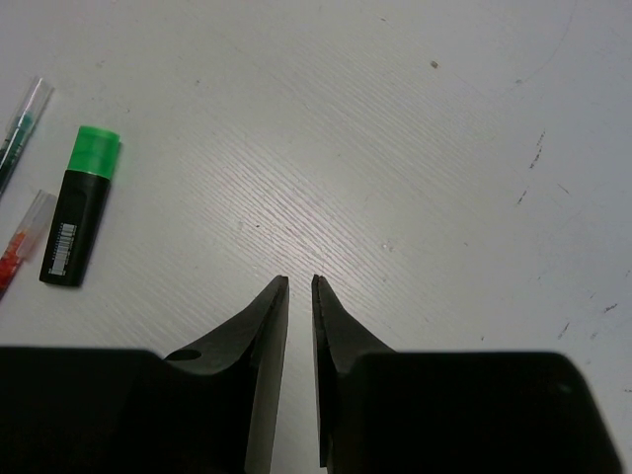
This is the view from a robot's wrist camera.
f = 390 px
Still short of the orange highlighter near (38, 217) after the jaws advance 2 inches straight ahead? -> Yes
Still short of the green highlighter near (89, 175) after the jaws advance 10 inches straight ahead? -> No
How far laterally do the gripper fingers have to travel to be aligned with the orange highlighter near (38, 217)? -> Roughly 6.9 inches to the left for the orange highlighter near (38, 217).
